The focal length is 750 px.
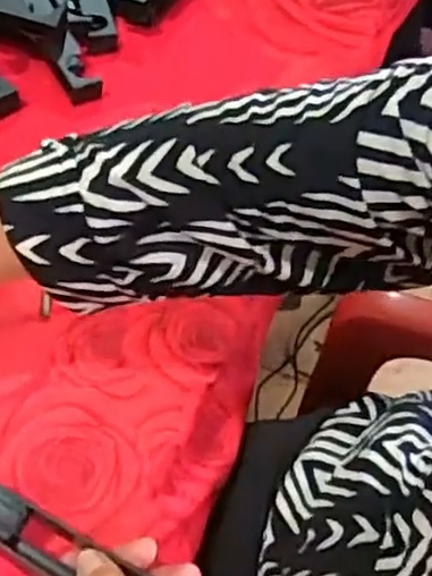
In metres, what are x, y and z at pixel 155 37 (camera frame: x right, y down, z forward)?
(-0.062, -0.260, 0.754)

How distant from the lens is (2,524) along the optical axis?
385 millimetres

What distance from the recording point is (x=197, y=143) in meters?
0.347

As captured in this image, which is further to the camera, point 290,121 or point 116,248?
point 116,248

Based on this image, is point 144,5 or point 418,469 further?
point 144,5

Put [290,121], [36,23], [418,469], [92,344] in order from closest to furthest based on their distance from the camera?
[290,121] < [418,469] < [92,344] < [36,23]

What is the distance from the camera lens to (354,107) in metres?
0.315

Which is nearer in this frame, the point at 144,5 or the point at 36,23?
the point at 36,23

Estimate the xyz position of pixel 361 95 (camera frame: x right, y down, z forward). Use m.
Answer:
(0.061, -0.081, 0.314)

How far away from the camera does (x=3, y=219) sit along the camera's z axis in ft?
1.182

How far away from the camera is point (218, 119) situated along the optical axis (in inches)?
13.79

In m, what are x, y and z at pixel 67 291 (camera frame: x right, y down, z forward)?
(-0.077, 0.002, 0.385)

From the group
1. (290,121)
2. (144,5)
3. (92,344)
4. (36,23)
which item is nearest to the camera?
(290,121)

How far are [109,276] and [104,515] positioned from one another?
0.452 feet

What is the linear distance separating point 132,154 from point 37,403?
188 millimetres

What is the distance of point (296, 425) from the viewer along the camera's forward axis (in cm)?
59.4

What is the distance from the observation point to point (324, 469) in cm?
50.0

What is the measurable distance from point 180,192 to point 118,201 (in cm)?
3.0

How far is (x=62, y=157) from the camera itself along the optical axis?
14.27 inches

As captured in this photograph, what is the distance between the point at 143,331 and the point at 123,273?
0.121m

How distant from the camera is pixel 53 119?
662 mm

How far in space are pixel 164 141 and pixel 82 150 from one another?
0.044 metres

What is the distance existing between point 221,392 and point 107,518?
0.148 meters
